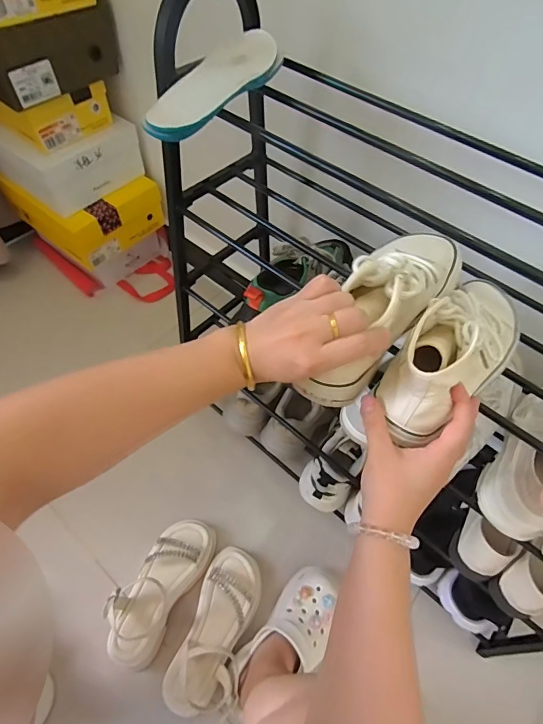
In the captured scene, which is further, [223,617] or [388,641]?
[223,617]

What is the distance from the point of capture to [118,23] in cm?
81.7

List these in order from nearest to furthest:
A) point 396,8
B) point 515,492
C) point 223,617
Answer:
1. point 515,492
2. point 223,617
3. point 396,8

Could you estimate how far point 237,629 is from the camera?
26.49 inches

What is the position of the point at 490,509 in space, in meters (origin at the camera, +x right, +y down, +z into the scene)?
(0.265, 0.179, 0.493)

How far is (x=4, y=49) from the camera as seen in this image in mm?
721

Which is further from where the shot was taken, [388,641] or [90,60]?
[90,60]

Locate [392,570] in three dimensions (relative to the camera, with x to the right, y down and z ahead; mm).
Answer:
(90, 154, 300)

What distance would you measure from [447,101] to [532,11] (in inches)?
6.78

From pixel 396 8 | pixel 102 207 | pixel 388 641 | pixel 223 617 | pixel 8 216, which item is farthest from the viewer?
pixel 8 216

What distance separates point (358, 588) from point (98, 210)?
3.175 ft

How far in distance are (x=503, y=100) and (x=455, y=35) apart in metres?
0.153

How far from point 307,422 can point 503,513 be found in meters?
0.385

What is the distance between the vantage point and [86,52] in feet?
2.676

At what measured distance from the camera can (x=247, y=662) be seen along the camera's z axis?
2.082ft

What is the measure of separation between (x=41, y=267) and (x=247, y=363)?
1.092m

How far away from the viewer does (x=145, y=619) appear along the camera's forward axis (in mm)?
672

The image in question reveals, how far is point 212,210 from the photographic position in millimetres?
709

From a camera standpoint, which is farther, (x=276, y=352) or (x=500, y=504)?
(x=500, y=504)

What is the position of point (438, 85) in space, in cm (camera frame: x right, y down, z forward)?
(33.6, -55.6, 81.9)

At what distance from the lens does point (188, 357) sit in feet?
1.010

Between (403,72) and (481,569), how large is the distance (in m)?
0.922

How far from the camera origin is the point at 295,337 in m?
0.295
